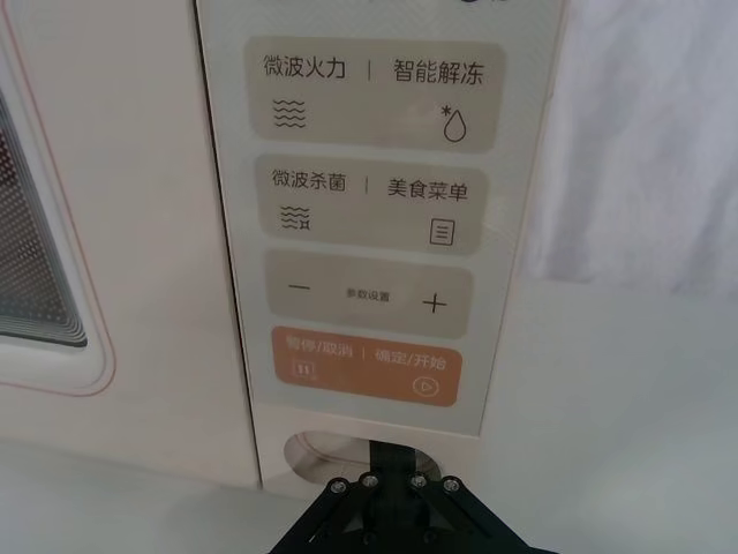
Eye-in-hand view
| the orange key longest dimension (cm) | 5.9 |
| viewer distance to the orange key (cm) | 14.1 |
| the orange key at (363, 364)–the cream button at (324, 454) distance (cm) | 4.9 |
